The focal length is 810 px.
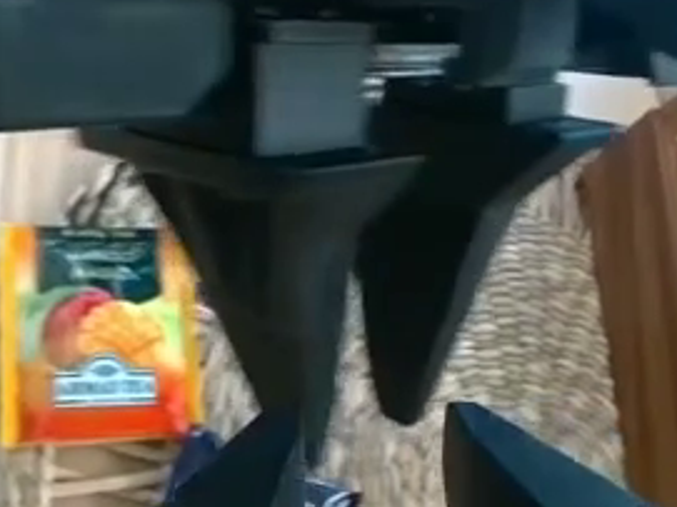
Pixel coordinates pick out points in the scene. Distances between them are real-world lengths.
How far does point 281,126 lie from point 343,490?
0.187 metres

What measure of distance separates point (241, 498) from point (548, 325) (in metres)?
0.280

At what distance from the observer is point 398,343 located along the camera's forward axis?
18.4 centimetres

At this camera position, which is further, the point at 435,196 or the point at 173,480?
the point at 173,480

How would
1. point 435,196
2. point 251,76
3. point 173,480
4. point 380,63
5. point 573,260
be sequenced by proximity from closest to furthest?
point 251,76
point 380,63
point 435,196
point 173,480
point 573,260

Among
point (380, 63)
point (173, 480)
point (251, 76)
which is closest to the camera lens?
point (251, 76)

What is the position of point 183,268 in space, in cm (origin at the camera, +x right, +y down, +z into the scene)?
(-5.4, 0.5, 28.7)

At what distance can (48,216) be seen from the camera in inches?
11.25

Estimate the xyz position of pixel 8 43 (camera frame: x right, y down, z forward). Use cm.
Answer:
(-3.1, -1.9, 7.6)

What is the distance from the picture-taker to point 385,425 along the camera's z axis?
0.293m

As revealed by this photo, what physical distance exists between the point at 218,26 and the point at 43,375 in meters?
0.183

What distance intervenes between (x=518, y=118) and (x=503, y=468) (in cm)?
9.4

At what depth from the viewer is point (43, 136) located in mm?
298

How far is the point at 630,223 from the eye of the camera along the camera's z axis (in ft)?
1.110

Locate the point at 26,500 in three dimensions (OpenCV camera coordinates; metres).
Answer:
(-0.093, 0.074, 0.239)

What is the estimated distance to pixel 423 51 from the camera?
147 mm

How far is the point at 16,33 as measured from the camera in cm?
7.6

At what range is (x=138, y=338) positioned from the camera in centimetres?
26.8

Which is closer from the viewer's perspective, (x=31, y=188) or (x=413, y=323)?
(x=413, y=323)

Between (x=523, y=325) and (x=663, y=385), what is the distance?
2.23 inches

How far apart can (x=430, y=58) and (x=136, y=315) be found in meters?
0.158

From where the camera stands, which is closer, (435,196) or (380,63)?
(380,63)

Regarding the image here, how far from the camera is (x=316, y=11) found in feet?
0.409
